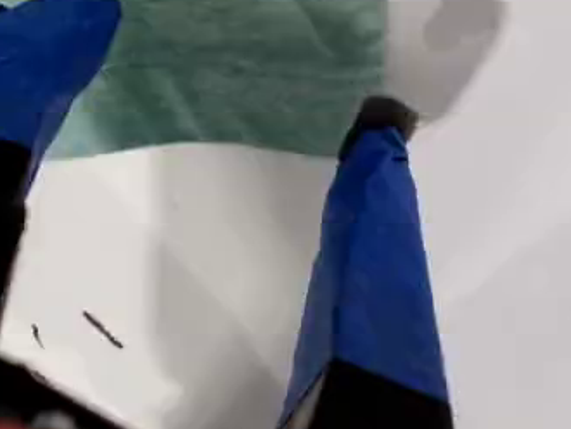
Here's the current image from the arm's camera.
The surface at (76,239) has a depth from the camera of 24.6cm.
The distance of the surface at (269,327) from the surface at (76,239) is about 6.0cm.
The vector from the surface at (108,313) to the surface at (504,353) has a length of 11.7cm.
